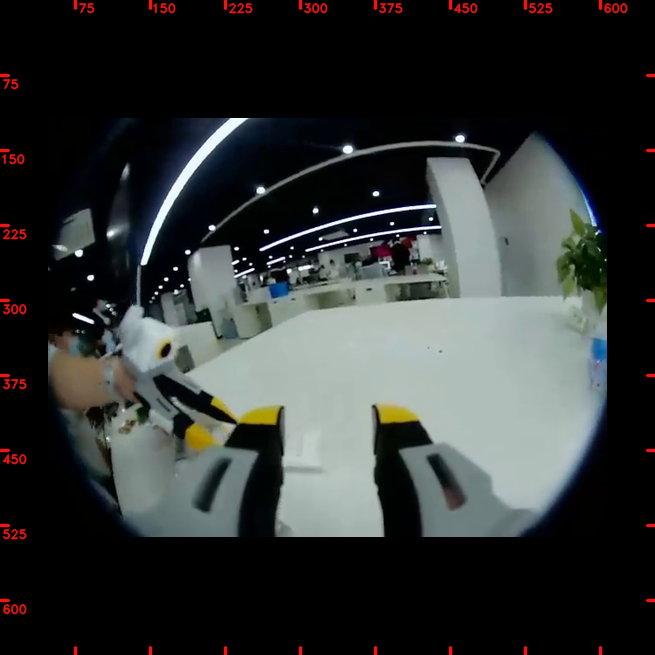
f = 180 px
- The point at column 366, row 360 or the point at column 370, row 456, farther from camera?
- The point at column 366, row 360
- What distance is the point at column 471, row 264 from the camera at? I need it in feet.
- 5.4 feet
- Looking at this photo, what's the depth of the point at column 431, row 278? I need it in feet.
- 6.7 feet
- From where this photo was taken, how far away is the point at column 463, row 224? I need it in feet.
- 4.9 feet
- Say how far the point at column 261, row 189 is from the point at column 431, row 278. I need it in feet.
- 9.5 feet
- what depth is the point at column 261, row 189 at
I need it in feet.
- 7.2 feet
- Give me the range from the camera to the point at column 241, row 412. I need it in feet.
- 0.9 feet
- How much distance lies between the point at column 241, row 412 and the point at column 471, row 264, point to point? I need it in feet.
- 8.3 feet
